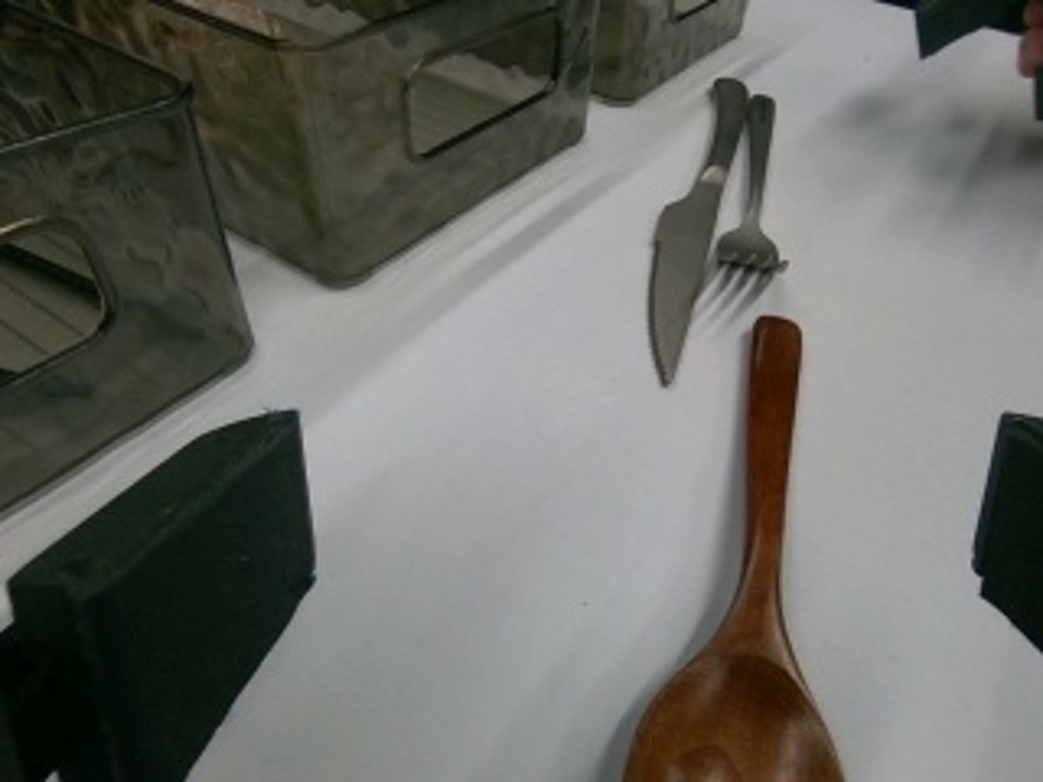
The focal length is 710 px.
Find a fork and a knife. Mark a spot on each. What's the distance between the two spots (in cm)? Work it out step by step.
Fork: at (744, 252), depth ≈ 25.9 cm
Knife: at (689, 216), depth ≈ 27.3 cm
Gap across the image ≈ 2.5 cm
Depth gap = 27.3 - 25.9 = 1.4 cm
Total distance = sqrt(gap across the image^2 + depth gap^2) = sqrt(2.5^2 + 1.4^2) = 2.9 cm
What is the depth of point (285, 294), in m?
0.225
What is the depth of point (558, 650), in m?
0.154
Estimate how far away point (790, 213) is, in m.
0.289
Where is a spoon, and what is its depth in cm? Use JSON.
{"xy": [731, 724], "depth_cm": 13.3}
